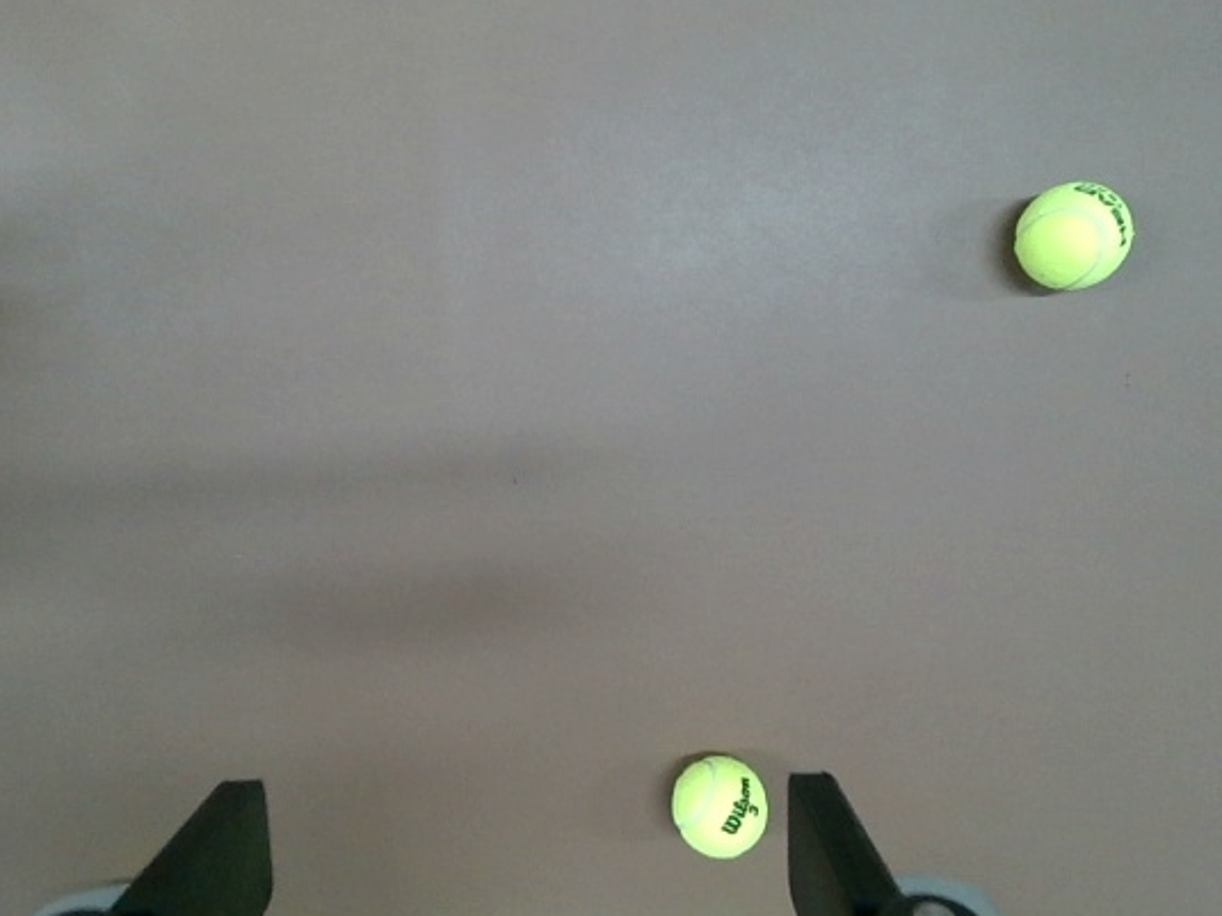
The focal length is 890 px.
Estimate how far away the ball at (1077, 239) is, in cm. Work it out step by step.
True size ≈ 6.6 cm
Edges: (1036, 198), (1111, 273)
Apparent size = √((1111 − 1036)² + (273 − 198)²) = 106 px
Depth = focal length × true size ÷ apparent size = 890 × 6.6 ÷ 106 = 55.4 cm
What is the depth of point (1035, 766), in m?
0.663
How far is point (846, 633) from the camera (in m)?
0.648
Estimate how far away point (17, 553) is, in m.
0.651
